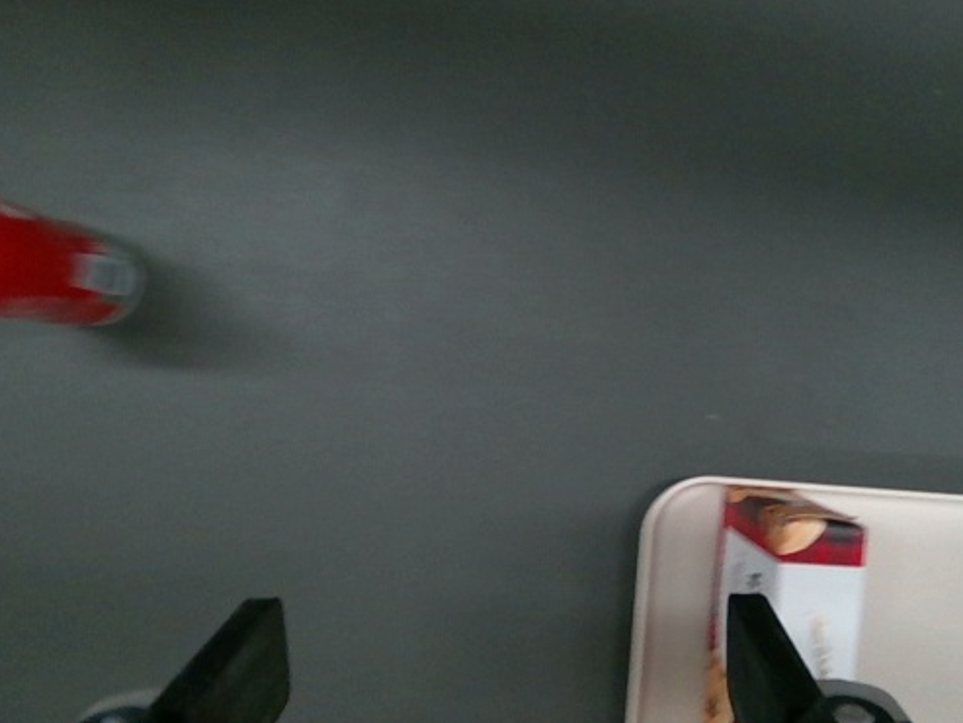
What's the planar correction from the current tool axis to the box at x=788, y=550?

right 11.4 centimeters and down 6.0 centimeters

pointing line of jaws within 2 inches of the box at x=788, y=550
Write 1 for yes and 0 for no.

0

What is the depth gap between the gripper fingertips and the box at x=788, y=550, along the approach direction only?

roughly 15.9 centimeters

